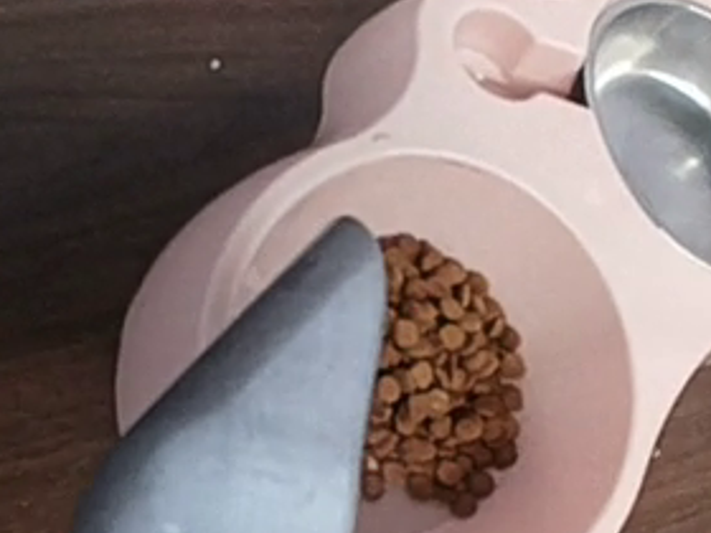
Comparing the point at (199, 453) with the point at (19, 303), the nearer to the camera is the point at (199, 453).
Seen from the camera, the point at (529, 123) lies at a depth of 257 millimetres.
The distance from the camera to the point at (57, 501) is 224 millimetres.
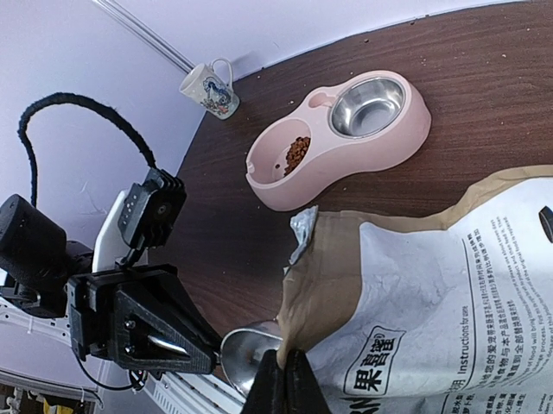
Comparing the point at (506, 104) with the point at (138, 354), the nearer to the camera is the point at (138, 354).
Seen from the camera, the point at (178, 105) lies at a depth of 837 millimetres.
The distance from the camera to the point at (164, 210) is 191 millimetres.
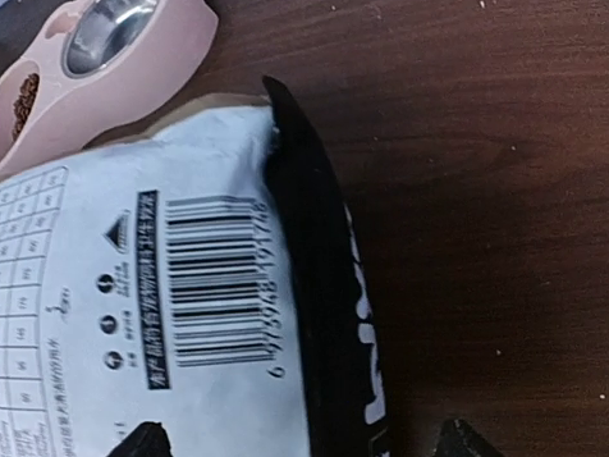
Comparing the point at (123, 284) with the point at (365, 199), the nearer to the camera is the point at (123, 284).
Seen from the camera, the point at (287, 32) lies at a depth of 296 millimetres.
The distance from the camera to the point at (82, 48) is 341 millimetres.
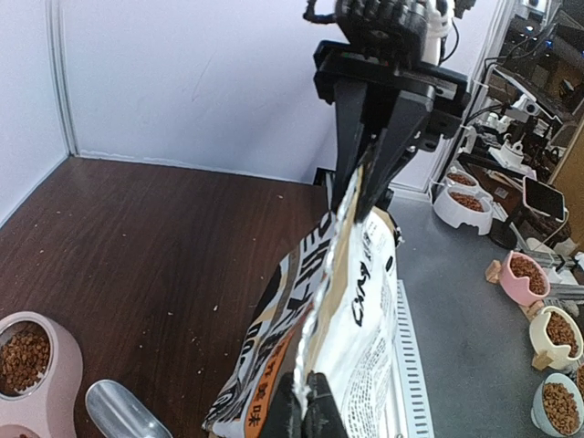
Comparing the point at (202, 282) with the point at (198, 99), the nearer to the camera is the point at (202, 282).
Seen from the camera, the point at (241, 46) lies at a depth of 573 millimetres.
The distance from the camera to the point at (354, 342) is 153 millimetres.
